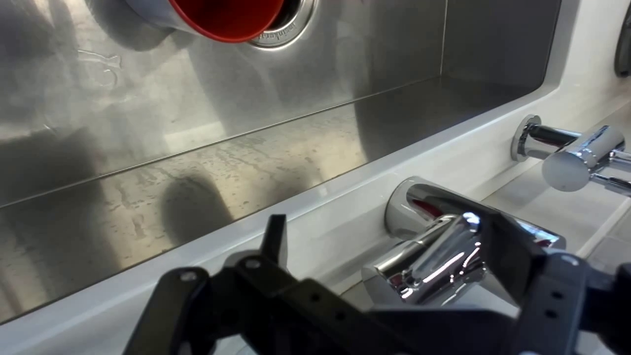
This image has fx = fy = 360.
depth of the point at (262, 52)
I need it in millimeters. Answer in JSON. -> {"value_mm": 358}
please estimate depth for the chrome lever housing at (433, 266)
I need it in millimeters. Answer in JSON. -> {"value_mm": 212}
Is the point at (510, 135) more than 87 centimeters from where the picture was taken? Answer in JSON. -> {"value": false}
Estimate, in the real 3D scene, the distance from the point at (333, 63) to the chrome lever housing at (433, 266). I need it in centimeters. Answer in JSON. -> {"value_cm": 28.1}
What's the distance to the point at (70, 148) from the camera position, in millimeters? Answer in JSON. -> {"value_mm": 280}
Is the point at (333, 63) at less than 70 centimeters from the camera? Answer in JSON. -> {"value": true}
